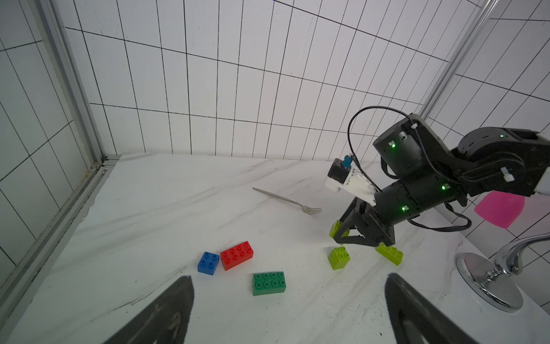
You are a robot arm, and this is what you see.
the small lime brick at pixel 339,257 horizontal offset from tool tip ... right 12.3 cm
camera range to the small lime brick at pixel 339,257 ... 43.6 cm
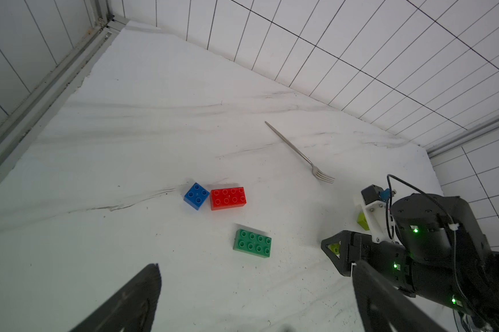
the metal fork horizontal offset from tool tip ... right 16.1 cm
camera range to the metal fork ... 48.6 cm
